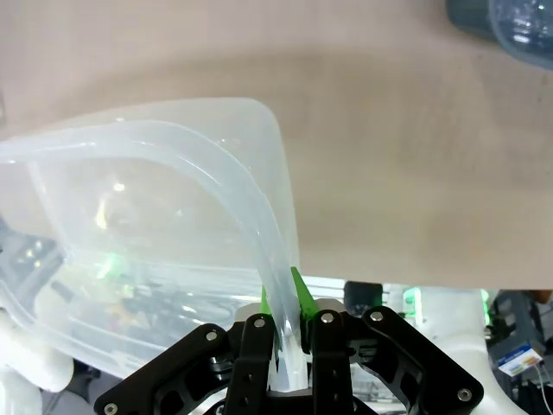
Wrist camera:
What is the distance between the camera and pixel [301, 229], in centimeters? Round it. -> 37 centimeters.
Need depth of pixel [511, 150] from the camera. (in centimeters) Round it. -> 25 centimeters.
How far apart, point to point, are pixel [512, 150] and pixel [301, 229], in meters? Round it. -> 0.26 meters.
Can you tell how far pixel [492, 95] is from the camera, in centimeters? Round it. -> 23 centimeters.
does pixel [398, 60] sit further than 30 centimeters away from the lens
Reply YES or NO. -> NO.
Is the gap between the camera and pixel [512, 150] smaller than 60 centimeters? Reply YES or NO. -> YES.
